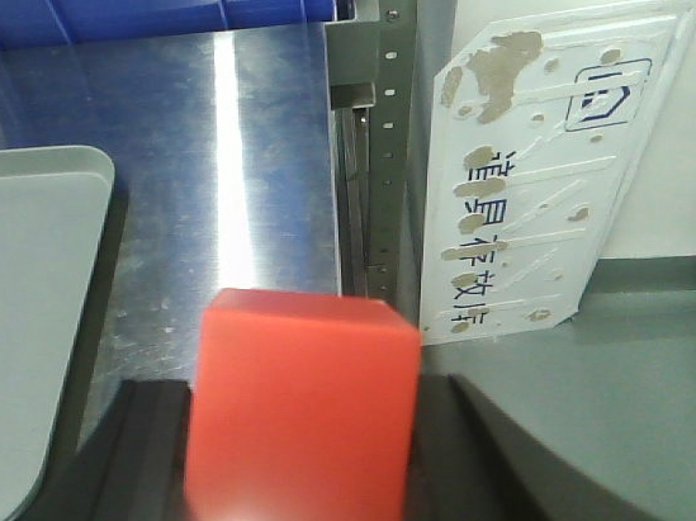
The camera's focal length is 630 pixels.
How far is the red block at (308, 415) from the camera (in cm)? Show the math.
Physical size ≈ 3.1 cm
Edge pixels: (193, 403), (411, 426)
Size in pixels = √((411 − 193)² + (426 − 403)²) = 219 px
Distance from the camera = focal length × physical size / size in pixels = 630 × 3.1 / 219 = 8.9 cm
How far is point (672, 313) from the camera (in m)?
1.15
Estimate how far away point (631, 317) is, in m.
1.16
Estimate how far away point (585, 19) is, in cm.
72.0
